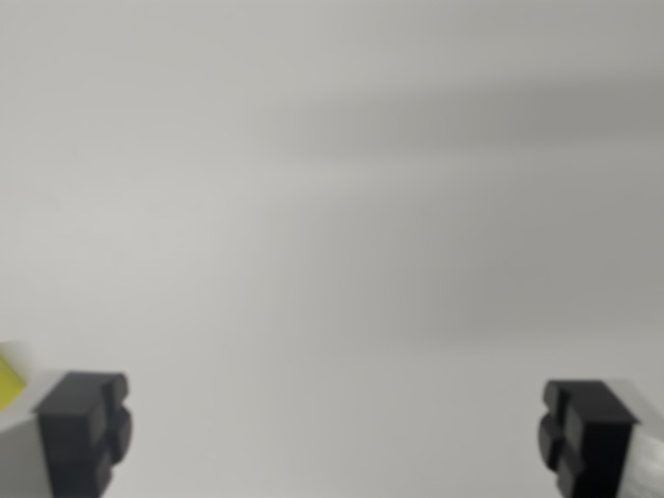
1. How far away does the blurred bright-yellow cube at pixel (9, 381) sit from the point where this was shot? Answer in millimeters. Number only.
457
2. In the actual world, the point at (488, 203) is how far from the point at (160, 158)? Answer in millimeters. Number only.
279
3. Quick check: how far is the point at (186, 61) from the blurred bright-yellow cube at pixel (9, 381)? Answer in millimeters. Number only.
312
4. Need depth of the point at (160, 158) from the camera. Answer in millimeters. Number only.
439
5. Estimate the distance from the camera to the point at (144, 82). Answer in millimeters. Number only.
428
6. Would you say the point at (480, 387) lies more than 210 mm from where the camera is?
Yes
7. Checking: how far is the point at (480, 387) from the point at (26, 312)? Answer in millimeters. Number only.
408
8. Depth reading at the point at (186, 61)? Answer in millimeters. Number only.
425
